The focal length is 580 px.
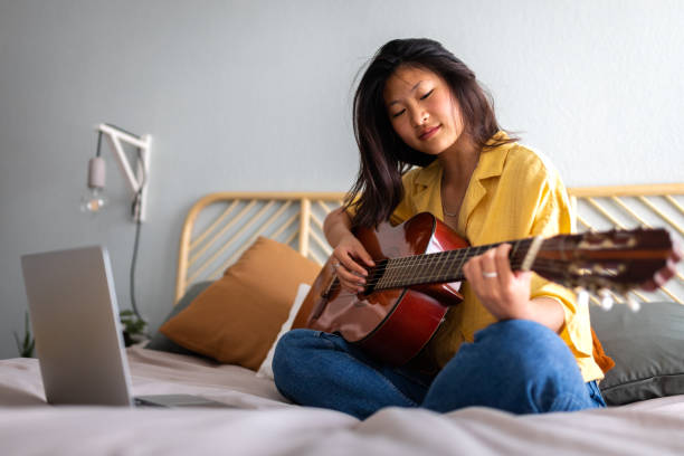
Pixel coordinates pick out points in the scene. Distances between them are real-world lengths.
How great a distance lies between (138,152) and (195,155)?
0.90ft

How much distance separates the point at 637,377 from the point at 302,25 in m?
1.69

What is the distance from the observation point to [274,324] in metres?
1.71

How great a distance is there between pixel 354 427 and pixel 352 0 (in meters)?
1.86

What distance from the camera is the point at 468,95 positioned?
3.93ft

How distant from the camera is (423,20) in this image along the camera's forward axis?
2.05 metres

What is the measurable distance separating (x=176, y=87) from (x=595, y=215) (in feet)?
5.58

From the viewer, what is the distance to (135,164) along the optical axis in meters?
2.44

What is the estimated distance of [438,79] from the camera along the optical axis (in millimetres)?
1192

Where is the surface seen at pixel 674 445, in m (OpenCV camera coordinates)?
(0.31, 0.20, 0.54)

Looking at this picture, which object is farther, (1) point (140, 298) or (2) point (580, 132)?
(1) point (140, 298)

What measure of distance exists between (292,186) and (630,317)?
4.13 feet

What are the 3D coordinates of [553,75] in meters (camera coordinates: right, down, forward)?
(0.68, -0.49, 1.86)

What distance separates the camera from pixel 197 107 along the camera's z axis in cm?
238

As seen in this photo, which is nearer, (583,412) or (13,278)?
(583,412)

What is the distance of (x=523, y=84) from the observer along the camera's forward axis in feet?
6.21

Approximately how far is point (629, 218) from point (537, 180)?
0.94m

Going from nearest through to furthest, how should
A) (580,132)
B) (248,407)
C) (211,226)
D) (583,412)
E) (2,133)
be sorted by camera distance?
(583,412) < (248,407) < (580,132) < (211,226) < (2,133)

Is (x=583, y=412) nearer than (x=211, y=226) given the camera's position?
Yes

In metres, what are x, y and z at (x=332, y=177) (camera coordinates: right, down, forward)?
(-0.04, -0.19, 2.14)

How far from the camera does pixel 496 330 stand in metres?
0.74

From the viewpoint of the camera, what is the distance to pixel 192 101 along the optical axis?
2393mm

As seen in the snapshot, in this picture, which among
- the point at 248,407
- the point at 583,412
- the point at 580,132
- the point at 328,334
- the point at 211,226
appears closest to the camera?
the point at 583,412
